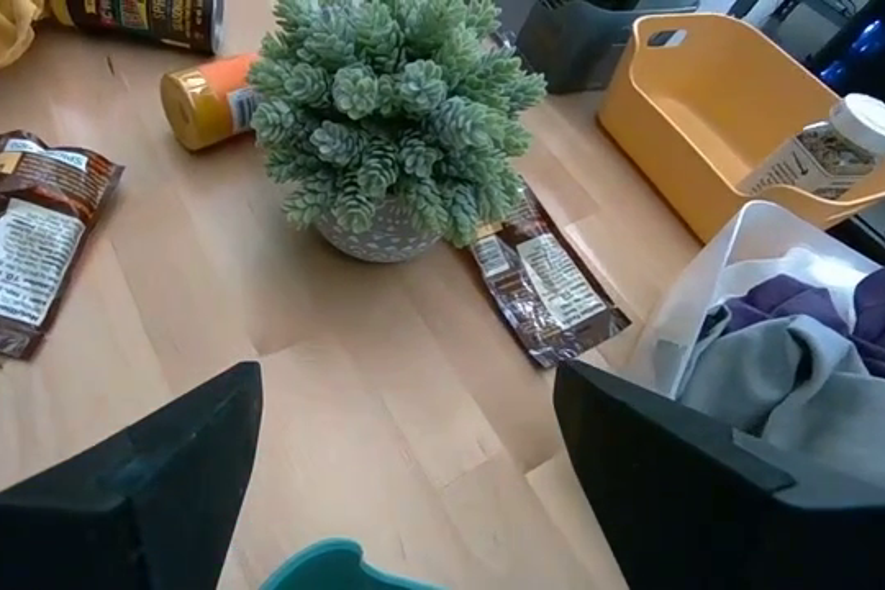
how far forward must the claw go to be level with the white-capped jar located at [838, 140]
10.4 inches.

remaining fingertip advance to the brown packet located at [543, 281]?
9.0 inches.

To line the tool tip up with the white-capped jar located at [838, 140], do you move up or down in the image?
Up.

Please say if the brown packet located at [543, 281] is on the left or right of the tool.
Right.

